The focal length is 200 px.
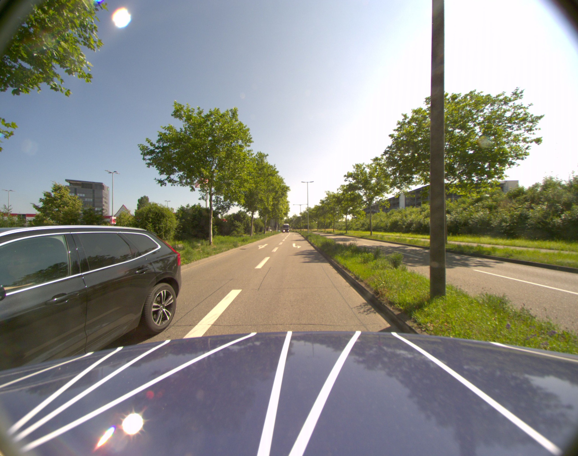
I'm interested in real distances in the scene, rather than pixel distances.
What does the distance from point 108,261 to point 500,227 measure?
3207 cm

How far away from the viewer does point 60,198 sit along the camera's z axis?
59.7ft

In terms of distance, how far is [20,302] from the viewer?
1.87 metres

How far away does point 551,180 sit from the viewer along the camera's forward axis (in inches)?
917

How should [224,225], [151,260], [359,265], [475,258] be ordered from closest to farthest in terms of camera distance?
[151,260], [359,265], [475,258], [224,225]

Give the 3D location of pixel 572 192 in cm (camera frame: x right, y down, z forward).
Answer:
(2563, -344, 1845)

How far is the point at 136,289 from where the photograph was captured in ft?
8.55

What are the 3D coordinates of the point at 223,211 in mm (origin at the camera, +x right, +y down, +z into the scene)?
(-10072, -2891, 30903)

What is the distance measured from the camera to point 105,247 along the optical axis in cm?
257

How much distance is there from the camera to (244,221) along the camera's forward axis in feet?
173

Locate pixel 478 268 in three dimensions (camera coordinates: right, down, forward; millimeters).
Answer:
(7712, 1568, 8316)

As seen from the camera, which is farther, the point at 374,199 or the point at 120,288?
the point at 374,199

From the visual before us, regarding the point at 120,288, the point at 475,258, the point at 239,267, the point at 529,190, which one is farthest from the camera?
the point at 529,190

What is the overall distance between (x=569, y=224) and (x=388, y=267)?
2189cm

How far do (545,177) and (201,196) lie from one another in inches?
1476

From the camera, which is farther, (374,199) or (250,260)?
(374,199)

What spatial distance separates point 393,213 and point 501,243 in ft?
144

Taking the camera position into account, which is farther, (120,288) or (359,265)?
(359,265)

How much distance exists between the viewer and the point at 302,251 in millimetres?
14609

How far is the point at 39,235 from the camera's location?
1074 cm

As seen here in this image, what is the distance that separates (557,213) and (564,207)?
1.45 m

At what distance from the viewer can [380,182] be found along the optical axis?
29057 millimetres

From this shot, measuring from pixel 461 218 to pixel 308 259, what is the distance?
91.3 feet
